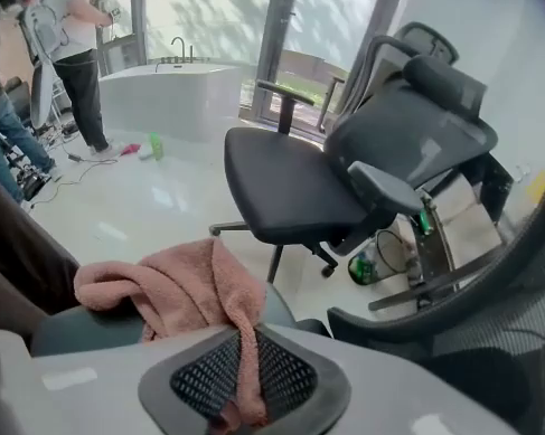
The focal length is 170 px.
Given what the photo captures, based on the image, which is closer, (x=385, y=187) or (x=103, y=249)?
(x=385, y=187)

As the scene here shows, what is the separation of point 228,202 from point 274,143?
50.9 cm

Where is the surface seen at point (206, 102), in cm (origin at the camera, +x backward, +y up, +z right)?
(-114.2, 91.1, -48.2)

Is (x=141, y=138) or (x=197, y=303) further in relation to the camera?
(x=141, y=138)

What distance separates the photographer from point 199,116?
1170 millimetres

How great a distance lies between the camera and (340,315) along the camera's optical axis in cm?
25.5

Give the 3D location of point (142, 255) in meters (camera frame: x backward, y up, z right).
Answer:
(-0.671, -0.173, -0.634)

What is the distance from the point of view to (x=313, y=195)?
0.473m

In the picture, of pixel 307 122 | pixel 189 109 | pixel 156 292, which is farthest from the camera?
pixel 307 122

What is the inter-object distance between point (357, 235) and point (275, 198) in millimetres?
225

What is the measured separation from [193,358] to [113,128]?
2.234 meters

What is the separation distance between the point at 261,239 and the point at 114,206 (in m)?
1.035

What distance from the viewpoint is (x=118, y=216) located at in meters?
0.755

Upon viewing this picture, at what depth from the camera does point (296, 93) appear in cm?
59.7

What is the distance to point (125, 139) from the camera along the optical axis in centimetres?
118.5

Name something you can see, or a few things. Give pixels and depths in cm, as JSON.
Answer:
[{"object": "cloth", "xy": [171, 283], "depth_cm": 9.8}, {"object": "armrest", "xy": [387, 189], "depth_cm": 22.9}]

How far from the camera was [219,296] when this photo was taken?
0.332ft

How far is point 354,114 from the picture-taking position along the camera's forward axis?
67.1 centimetres
